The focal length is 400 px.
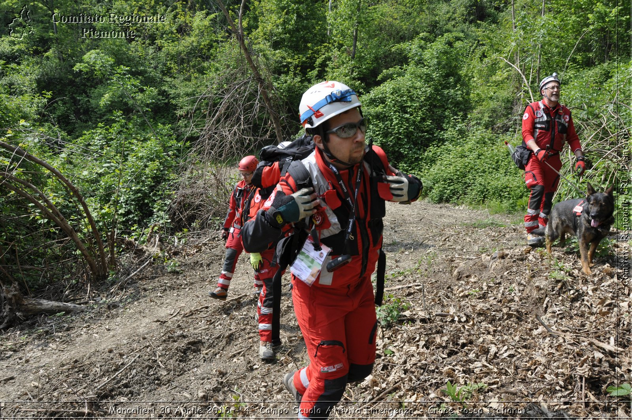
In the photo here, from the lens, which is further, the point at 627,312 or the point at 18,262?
the point at 18,262

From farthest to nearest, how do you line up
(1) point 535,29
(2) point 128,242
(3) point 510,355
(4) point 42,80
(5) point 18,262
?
(4) point 42,80, (1) point 535,29, (2) point 128,242, (5) point 18,262, (3) point 510,355

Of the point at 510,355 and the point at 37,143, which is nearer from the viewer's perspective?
the point at 510,355

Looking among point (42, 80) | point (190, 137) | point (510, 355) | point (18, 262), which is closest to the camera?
point (510, 355)

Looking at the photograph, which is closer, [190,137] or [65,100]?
[190,137]

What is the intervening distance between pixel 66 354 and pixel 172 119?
1615 cm

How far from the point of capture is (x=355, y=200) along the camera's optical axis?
2.75 metres

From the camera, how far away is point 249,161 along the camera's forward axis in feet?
17.5

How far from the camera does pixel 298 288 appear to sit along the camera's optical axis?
2.83 m

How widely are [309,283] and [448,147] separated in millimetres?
13347

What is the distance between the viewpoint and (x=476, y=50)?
23.4m

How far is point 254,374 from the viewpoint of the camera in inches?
177

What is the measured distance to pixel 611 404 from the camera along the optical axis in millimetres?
3039

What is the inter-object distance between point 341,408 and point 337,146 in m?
2.39

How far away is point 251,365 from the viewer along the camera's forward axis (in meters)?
4.64

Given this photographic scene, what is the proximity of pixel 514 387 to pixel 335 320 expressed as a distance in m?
1.79

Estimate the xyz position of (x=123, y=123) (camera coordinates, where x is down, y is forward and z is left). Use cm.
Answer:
(-291, 1366, 652)

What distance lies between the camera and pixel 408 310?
187 inches

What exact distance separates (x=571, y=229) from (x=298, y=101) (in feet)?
41.9

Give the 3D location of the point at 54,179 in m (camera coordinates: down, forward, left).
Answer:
(-0.60, 8.00, 5.17)

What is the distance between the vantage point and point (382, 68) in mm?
22891

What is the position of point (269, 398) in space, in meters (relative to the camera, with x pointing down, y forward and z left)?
(1.89, 4.04, 0.46)

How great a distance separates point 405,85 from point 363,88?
4326mm
